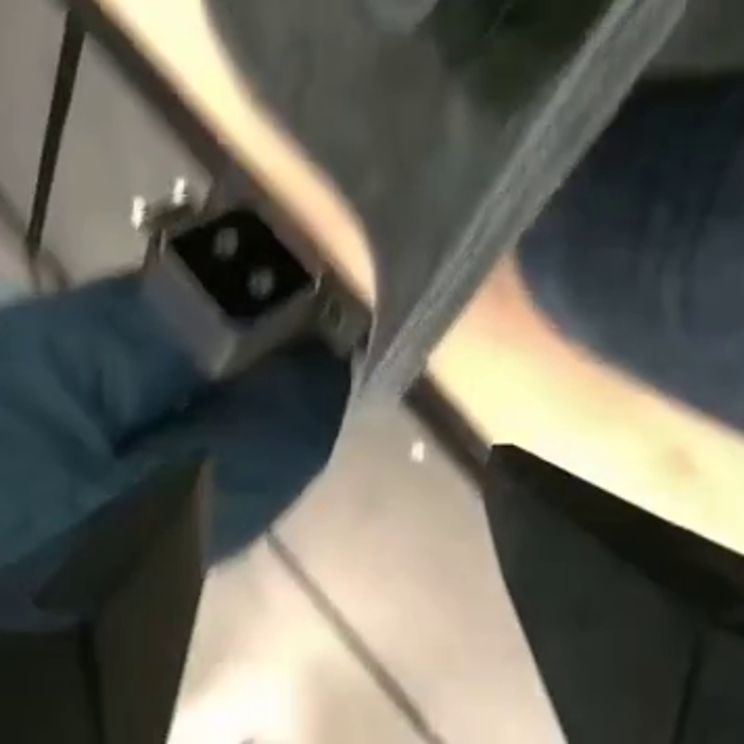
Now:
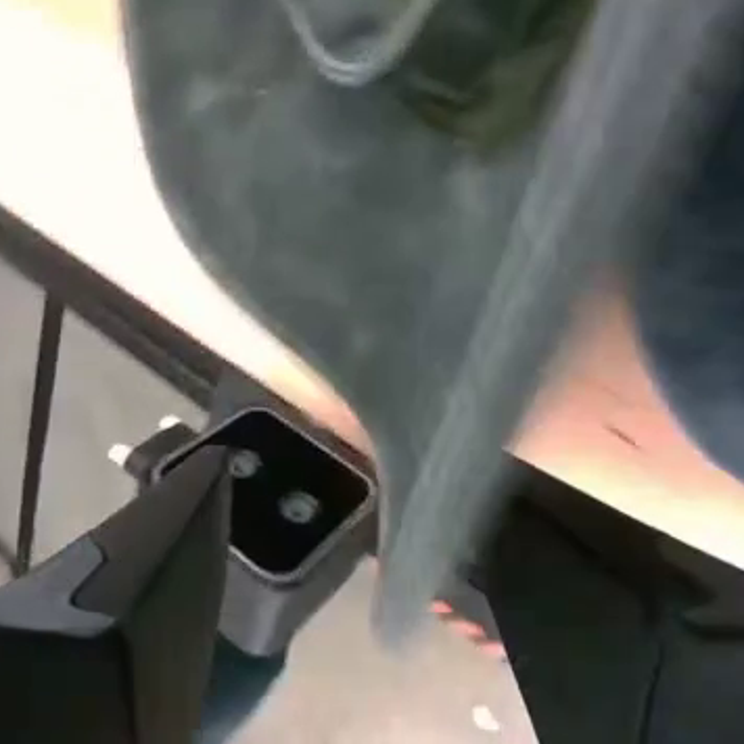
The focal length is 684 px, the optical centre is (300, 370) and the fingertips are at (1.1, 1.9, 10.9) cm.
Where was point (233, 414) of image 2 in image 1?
[229, 203]
